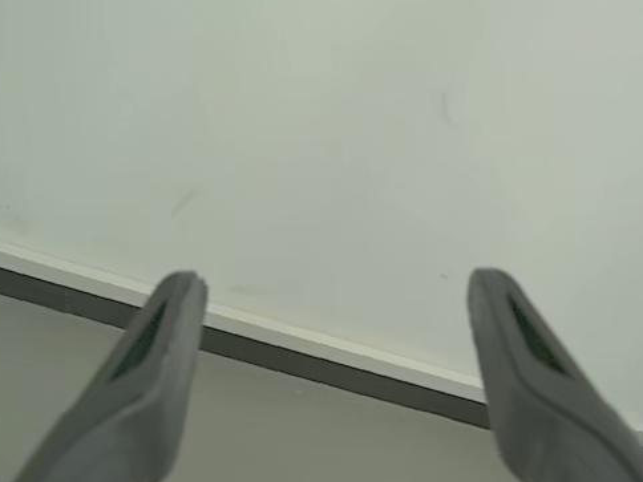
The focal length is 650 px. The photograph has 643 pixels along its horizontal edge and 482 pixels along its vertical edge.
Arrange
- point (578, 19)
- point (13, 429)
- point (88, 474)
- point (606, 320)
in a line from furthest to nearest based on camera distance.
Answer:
point (606, 320) → point (13, 429) → point (578, 19) → point (88, 474)

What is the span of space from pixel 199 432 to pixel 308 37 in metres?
0.414

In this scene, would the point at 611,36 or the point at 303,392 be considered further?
the point at 303,392

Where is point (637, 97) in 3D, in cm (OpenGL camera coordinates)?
(27.7, 12.6, -56.7)

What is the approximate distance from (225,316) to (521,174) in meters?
0.351

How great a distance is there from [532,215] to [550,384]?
589 millimetres

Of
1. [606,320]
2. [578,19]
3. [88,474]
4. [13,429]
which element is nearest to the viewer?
[88,474]

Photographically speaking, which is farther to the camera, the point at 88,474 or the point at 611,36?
the point at 611,36

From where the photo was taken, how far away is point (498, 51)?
556 mm

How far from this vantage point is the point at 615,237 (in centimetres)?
64.5

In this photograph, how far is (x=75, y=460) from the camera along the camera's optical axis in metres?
0.075

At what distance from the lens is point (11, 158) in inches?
25.85

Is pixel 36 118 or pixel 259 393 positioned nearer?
pixel 36 118

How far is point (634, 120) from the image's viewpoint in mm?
578

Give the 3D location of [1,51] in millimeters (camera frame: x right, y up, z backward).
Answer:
(-295, 176, -593)

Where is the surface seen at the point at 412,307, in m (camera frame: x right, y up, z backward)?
(0.100, -0.073, -0.717)

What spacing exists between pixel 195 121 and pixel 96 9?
129 mm

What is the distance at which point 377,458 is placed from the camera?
28.46 inches

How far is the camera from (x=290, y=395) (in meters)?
0.762

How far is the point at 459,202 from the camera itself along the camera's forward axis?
64.0 cm

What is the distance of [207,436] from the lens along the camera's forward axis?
2.239 feet

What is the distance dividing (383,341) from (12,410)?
39.6 cm

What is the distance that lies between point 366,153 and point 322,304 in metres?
0.193
